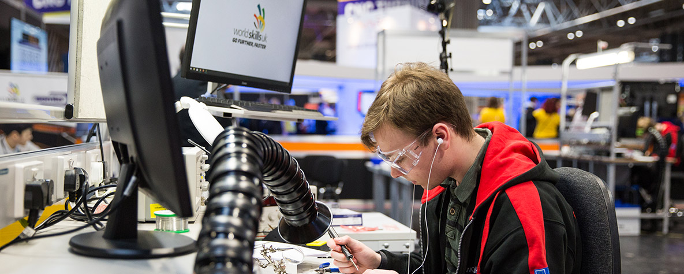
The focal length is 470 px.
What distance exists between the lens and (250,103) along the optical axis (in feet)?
5.39

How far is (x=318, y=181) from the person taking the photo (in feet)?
18.9

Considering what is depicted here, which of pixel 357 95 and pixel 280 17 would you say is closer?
pixel 280 17

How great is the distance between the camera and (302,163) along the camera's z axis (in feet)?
20.7

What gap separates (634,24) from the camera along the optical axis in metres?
14.0

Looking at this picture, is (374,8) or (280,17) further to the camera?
(374,8)

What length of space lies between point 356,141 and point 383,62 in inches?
91.8

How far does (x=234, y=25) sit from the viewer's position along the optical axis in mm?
1708

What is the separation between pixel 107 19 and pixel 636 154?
303 inches

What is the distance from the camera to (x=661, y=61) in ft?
44.9

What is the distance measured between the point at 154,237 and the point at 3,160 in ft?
1.20

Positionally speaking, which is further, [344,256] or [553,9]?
[553,9]

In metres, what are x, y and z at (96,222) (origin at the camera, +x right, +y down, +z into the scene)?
(-0.49, 0.17, 0.95)

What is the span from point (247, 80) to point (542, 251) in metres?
1.25

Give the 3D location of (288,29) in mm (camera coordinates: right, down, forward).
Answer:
(-228, -458, 2008)

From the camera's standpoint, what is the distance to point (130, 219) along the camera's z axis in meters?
0.90

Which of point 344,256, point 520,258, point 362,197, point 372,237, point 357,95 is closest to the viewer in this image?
point 520,258

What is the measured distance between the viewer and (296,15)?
2033mm

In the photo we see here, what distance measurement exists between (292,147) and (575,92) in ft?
26.8

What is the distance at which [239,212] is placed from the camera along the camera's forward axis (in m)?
0.54

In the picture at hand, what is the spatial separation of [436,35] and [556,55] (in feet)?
48.4

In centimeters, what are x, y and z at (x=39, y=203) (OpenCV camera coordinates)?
(-69, 15, 107)

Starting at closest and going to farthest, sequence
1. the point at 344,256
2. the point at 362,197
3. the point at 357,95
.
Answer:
the point at 344,256 → the point at 362,197 → the point at 357,95
